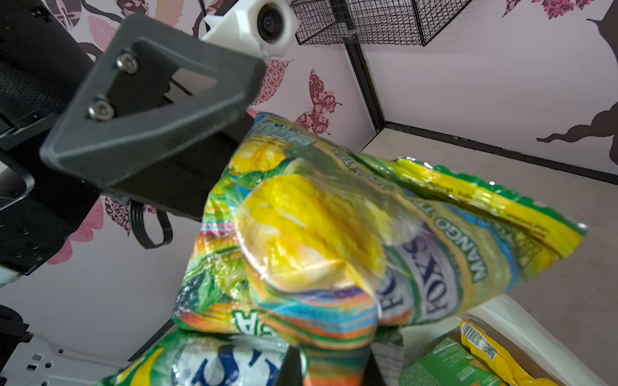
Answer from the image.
Tell me: the surface at (484, 61) or the yellow packet at (516, 376), which is nearer the camera? The yellow packet at (516, 376).
Work out how far the surface at (470, 179) is from the camera's viewpoint. A rough figure will do. Don't use digits. Ten centimetres.
distance the surface at (255, 279) and the yellow packet at (516, 376)
A rough figure will do. Don't use digits. Thirty-eight centimetres.
How far is the surface at (591, 295) located from the surface at (484, 61)? A rough figure will do. Don't use digits. Forty-three centimetres.
